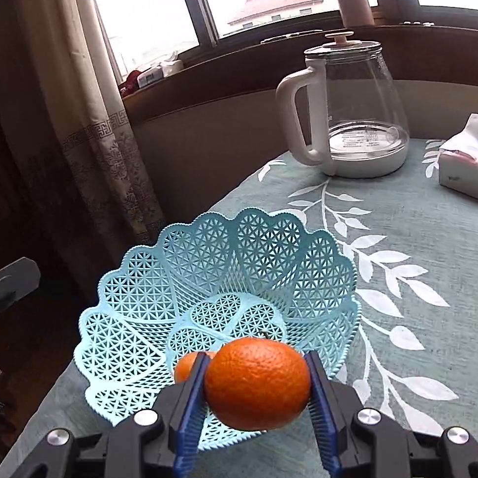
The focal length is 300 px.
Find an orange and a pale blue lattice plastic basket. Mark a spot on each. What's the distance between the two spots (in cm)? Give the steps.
Orange: pixel (255, 380), depth ≈ 9.3 cm
Pale blue lattice plastic basket: pixel (217, 280), depth ≈ 29.0 cm
Offset across the image ≈ 5.0 cm
Depth offset = 29.0 - 9.3 = 19.7 cm
Straight-line distance = √(offset across the image² + depth offset²) = √(5.0² + 19.7²) = 20.3 cm
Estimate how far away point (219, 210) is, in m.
0.392
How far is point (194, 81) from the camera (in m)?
0.662
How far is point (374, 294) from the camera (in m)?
0.242
